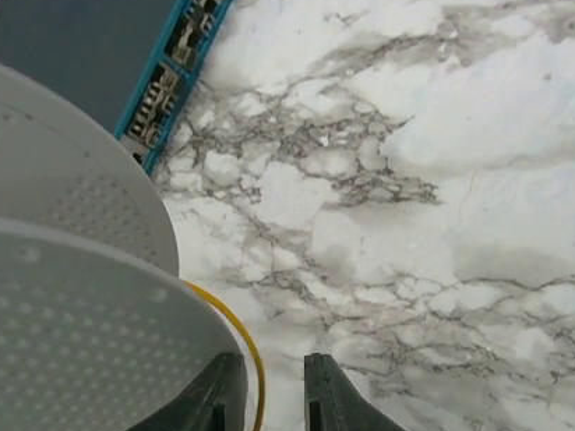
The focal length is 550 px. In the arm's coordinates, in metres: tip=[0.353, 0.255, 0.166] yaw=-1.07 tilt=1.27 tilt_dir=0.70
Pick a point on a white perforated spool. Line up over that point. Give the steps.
White perforated spool: at (3, 336)
Going straight down, the gripper lands at: (443, 418)
Error right in the picture ≈ -0.023 m
Error up in the picture ≈ -0.002 m
Picture right, in the arm's axes = (cos(yaw), sin(yaw)) = (cos(-1.07), sin(-1.07)) = (0.480, -0.877)
Picture up, in the arm's axes = (-sin(yaw), cos(yaw)) = (0.877, 0.480)
Move = error right * picture right + error up * picture up = -0.023 * (0.480, -0.877) + (-0.002) * (0.877, 0.480) = (-0.013, 0.019) m
New position = tip + move = (0.353, 0.255) + (-0.013, 0.019) = (0.340, 0.274) m
Distance to move = sqrt((-0.013)^2 + 0.019^2) = 0.023 m
Lined up already (within 0.02 m)? 0.023 >= 0.02, so no
